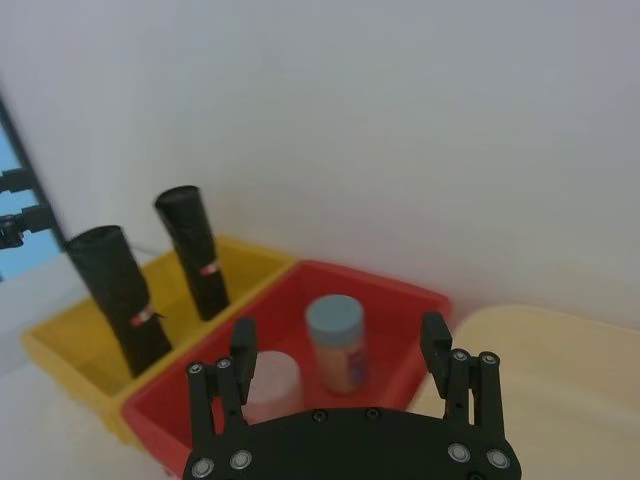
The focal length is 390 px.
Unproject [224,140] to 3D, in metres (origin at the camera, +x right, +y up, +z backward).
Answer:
(-0.117, 0.120, -0.474)

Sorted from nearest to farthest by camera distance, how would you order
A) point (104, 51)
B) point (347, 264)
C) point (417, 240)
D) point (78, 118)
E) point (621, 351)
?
point (621, 351), point (417, 240), point (347, 264), point (104, 51), point (78, 118)

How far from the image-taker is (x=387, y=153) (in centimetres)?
36.3

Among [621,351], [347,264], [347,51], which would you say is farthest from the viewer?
[347,264]

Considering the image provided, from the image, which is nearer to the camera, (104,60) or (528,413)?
(528,413)

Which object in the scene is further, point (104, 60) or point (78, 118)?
point (78, 118)

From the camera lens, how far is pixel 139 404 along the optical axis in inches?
11.89

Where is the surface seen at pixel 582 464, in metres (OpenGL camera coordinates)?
(0.187, -0.161, -0.279)

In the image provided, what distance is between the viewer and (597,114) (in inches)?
10.15

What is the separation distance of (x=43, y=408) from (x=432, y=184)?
1.456ft

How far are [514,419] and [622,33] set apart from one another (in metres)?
0.284

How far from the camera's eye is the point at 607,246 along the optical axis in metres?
0.290

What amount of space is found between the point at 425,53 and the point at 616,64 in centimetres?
12.4

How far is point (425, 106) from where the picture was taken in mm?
321

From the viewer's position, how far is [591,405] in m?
0.311

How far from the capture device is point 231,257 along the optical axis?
1.722 ft

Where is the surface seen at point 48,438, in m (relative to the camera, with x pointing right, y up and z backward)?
(-0.256, -0.186, -0.365)

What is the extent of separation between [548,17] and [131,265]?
0.379 metres

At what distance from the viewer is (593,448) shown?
288mm

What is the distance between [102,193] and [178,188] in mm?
338

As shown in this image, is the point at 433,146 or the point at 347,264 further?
the point at 347,264

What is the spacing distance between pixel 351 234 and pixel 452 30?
219 millimetres

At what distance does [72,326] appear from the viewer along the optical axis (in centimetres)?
42.5
